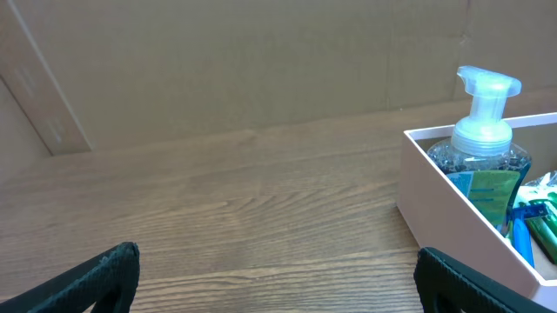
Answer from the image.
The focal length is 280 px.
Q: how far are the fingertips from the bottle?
8.5 inches.
